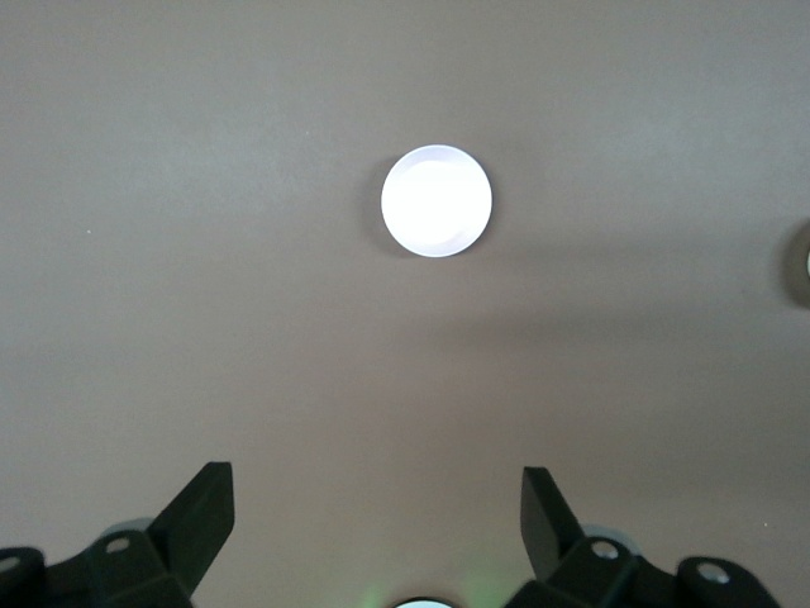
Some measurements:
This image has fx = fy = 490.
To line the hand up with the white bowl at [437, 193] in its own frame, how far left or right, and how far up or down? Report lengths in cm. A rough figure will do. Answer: right by 4 centimeters, then up by 16 centimeters
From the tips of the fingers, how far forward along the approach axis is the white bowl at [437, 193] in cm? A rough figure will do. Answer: 41 centimeters
